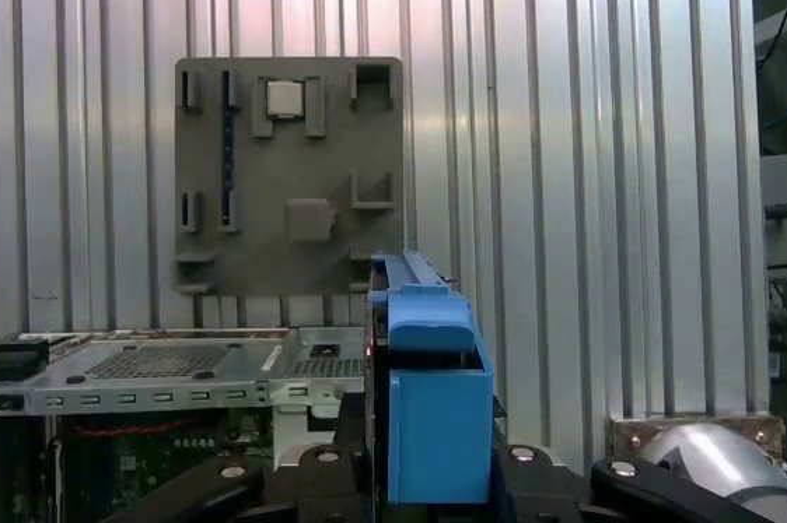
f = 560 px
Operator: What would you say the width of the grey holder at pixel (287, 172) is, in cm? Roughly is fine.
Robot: 21cm
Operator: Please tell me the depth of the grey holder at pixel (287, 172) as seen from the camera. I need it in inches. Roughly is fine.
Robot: 20in
